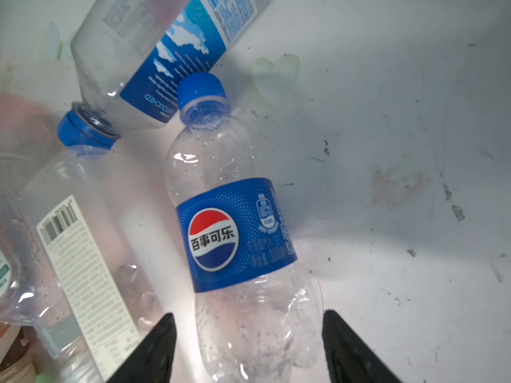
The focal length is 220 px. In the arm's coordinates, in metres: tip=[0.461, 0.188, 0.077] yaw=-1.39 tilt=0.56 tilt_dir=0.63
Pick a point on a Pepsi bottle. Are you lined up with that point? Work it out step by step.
Pepsi bottle: pixel (234, 231)
Where the gripper would land: (267, 279)
Error right in the image ≈ -0.005 m
Error up in the image ≈ 0.036 m
Image right, in the arm's axes = (cos(yaw), sin(yaw)) = (cos(-1.39), sin(-1.39)) = (0.180, -0.984)
Image up, in the arm's axes = (-sin(yaw), cos(yaw)) = (0.984, 0.180)
Move = error right * image right + error up * image up = -0.005 * (0.180, -0.984) + 0.036 * (0.984, 0.180) = (0.035, 0.011) m
Goal = tip + move = (0.461, 0.188) + (0.035, 0.011) = (0.496, 0.199) m
Distance to move = sqrt(0.035^2 + 0.011^2) = 0.037 m
Lined up (within 0.02 m)? 0.037 >= 0.02, so no
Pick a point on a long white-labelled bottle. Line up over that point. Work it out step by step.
Long white-labelled bottle: pixel (80, 264)
Where the gripper would land: (267, 279)
Error right in the image ≈ -0.088 m
Error up in the image ≈ 0.019 m
Image right, in the arm's axes = (cos(yaw), sin(yaw)) = (cos(-1.39), sin(-1.39)) = (0.180, -0.984)
Image up, in the arm's axes = (-sin(yaw), cos(yaw)) = (0.984, 0.180)
Move = error right * image right + error up * image up = -0.088 * (0.180, -0.984) + 0.019 * (0.984, 0.180) = (0.003, 0.090) m
Goal = tip + move = (0.461, 0.188) + (0.003, 0.090) = (0.464, 0.278) m
Distance to move = sqrt(0.003^2 + 0.090^2) = 0.090 m
Lined up already (within 0.02 m)? 0.090 >= 0.02, so no
